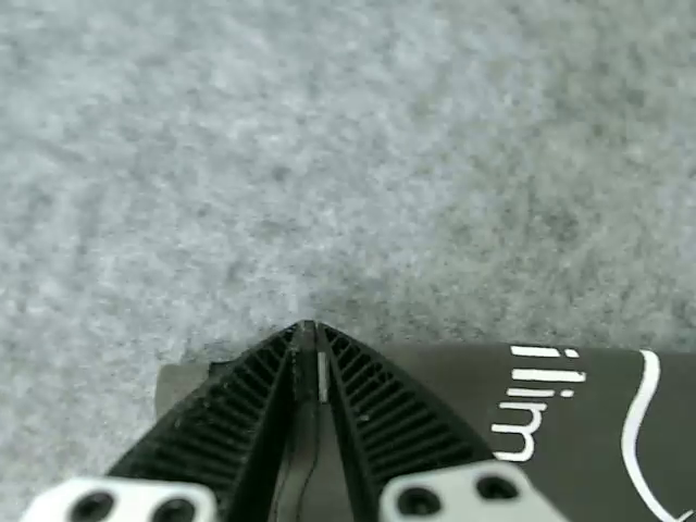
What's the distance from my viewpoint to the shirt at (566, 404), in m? About 0.123 meters.
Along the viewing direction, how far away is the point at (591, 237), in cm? 13.0 centimeters.
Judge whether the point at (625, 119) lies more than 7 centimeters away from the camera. Yes.
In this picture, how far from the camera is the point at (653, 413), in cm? That's 12.4 centimeters.
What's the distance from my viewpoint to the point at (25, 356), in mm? Somewhere near 125 millimeters.
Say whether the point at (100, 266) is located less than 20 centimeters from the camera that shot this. Yes.
